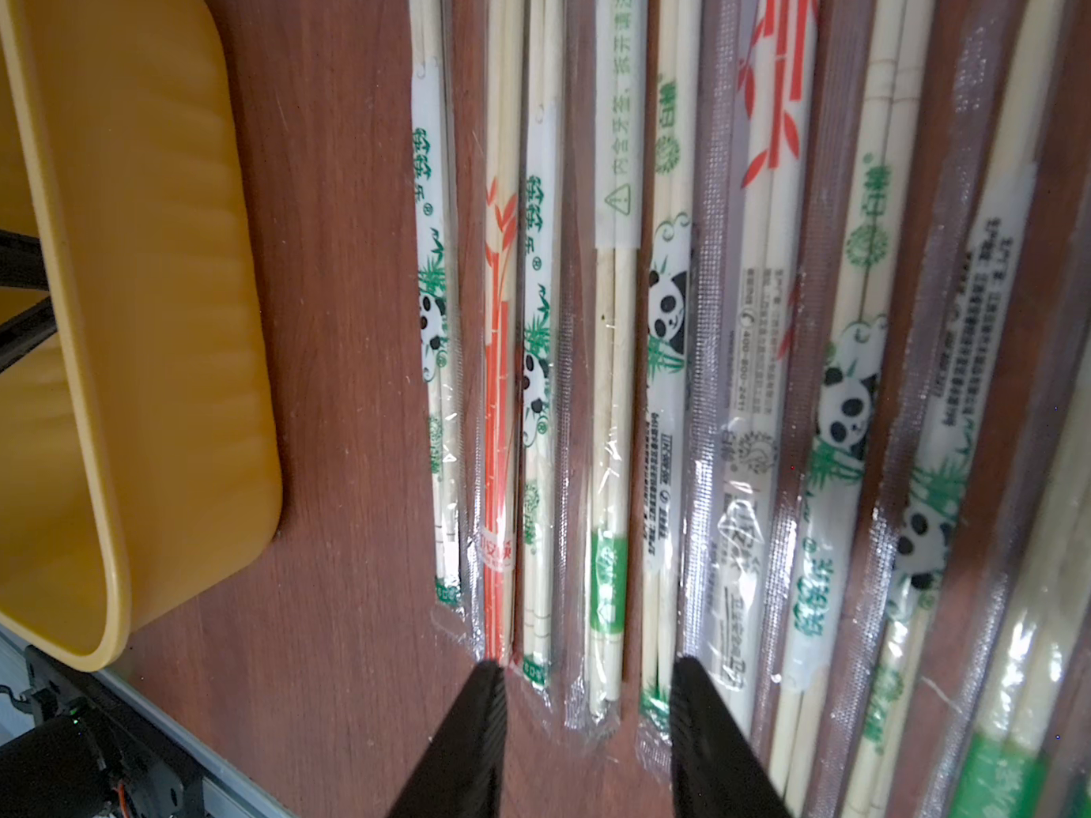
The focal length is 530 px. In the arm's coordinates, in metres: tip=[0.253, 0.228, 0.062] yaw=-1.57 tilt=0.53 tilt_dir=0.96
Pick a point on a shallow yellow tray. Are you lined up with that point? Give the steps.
Shallow yellow tray: pixel (45, 113)
Going straight down, the gripper lands at: (684, 573)
Offset right in the image: about -0.153 m
Offset up in the image: about 0.108 m
Image right, in the arm's axes = (cos(yaw), sin(yaw)) = (cos(-1.57), sin(-1.57)) = (0.001, -1.000)
Image up, in the arm's axes = (-sin(yaw), cos(yaw)) = (1.000, 0.001)
Move = offset right * image right + offset up * image up = -0.153 * (0.001, -1.000) + 0.108 * (1.000, 0.001) = (0.108, 0.153) m
Goal = tip + move = (0.253, 0.228) + (0.108, 0.153) = (0.361, 0.381) m
Length of the move = sqrt(0.108^2 + 0.153^2) = 0.187 m
Lined up (within 0.02 m)? 0.187 >= 0.02, so no
